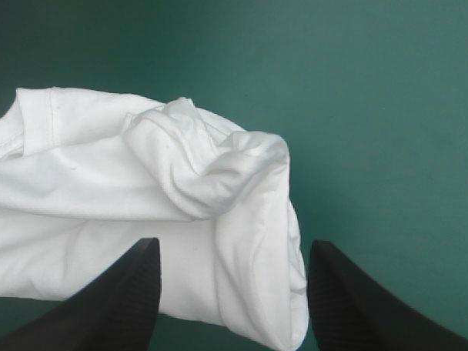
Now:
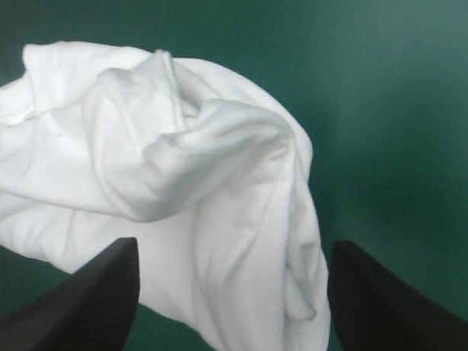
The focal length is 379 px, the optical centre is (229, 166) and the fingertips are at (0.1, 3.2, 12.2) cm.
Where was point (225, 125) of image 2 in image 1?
[269, 143]
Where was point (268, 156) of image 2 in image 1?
[273, 172]
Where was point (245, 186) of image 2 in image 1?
[254, 195]
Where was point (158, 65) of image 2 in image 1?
[190, 108]
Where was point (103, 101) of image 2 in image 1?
[159, 133]
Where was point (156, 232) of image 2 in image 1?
[175, 239]
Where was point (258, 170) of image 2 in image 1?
[265, 182]
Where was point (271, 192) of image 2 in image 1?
[274, 197]
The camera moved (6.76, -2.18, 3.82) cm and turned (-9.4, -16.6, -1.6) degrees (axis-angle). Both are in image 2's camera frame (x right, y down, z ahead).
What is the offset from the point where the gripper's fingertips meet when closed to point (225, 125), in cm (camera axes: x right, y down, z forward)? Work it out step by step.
Match in image 1: (269, 143)
Lens distortion: small
With the camera's turn undone = (269, 143) rotated by (9.4, 16.6, 1.6) degrees = (391, 77)
Disparity in x = 391 - 225 = 166 px
Pixels from centre = 391 - 229 = 162 px
Depth = (focal length * move right - pixels from centre * move ahead) / disparity = (379 * 6.76 - 162 * 3.82) / 166 = (2562.04 - 618.84) / 166 = 1943.2 / 166 = 11.7 cm
Right of the camera = (x - centre x) * depth / focal length = (225 - 229) * 11.7 / 379 = -0.1 cm
Down from the camera = (y - centre y) * depth / focal length = (125 - 166) * 11.7 / 379 = -1.3 cm
From the fingertips = (right, down, depth) - fingertips = (-0.1, -1.3, 11.7) - (0.1, 3.2, 12.2) = (-0.2, -4.5, -0.5) cm
Would closing now pinch that exact spot? no
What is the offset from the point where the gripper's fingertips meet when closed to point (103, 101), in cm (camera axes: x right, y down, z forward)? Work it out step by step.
Match in image 1: (159, 133)
Lens distortion: small
With the camera's turn undone = (159, 133) rotated by (9.4, 16.6, 1.6) degrees = (271, 69)
Disparity in x = 271 - 103 = 168 px
Pixels from centre = 271 - 229 = 42 px
Depth = (focal length * move right - pixels from centre * move ahead) / disparity = (379 * 6.76 - 42 * 3.82) / 168 = (2562.04 - 160.44) / 168 = 2401.6 / 168 = 14.3 cm
Right of the camera = (x - centre x) * depth / focal length = (103 - 229) * 14.3 / 379 = -4.8 cm
Down from the camera = (y - centre y) * depth / focal length = (101 - 166) * 14.3 / 379 = -2.5 cm
From the fingertips = (right, down, depth) - fingertips = (-4.8, -2.5, 14.3) - (0.1, 3.2, 12.2) = (-4.9, -5.7, 2.1) cm
Would closing now pinch that exact spot? no
